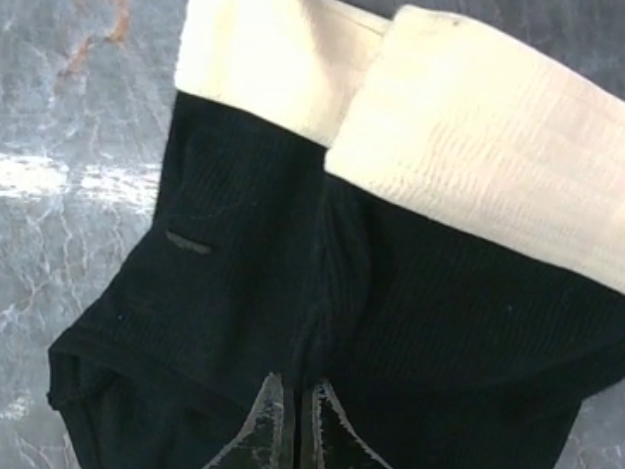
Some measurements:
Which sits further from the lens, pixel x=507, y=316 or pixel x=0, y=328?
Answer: pixel x=0, y=328
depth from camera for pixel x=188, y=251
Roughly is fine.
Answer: about 189 millimeters
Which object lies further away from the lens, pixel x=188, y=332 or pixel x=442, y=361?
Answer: pixel x=188, y=332
